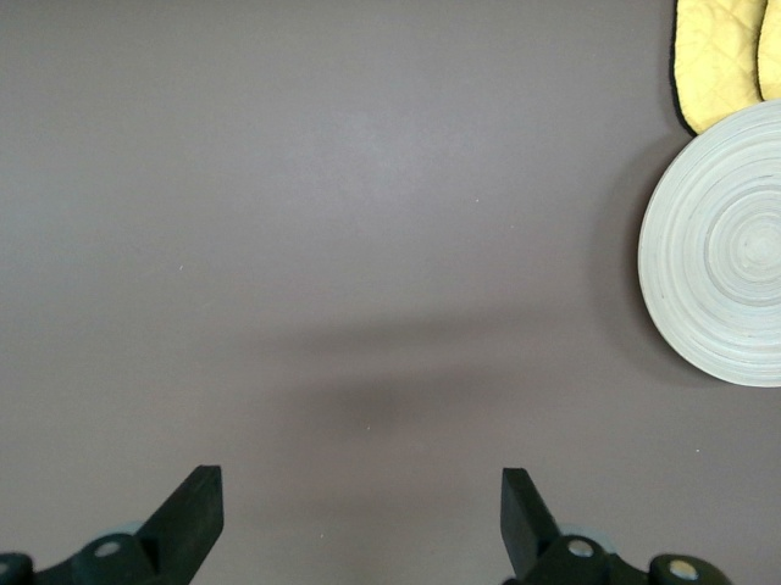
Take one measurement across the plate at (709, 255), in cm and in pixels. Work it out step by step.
Physical span ~ 26.0 cm
Edges: (709, 129), (709, 373)
Span in pixels = 373 - 129 = 244 px
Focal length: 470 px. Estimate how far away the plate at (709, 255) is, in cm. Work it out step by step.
Distance = focal length * physical span / span in pixels = 470 * 26.0 / 244 = 50.1 cm
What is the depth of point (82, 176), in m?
0.51
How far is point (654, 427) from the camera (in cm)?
54.8
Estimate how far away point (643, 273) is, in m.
0.50
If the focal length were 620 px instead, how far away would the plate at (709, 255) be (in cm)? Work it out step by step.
Distance = focal length * physical span / span in pixels = 620 * 26.0 / 244 = 66.1 cm
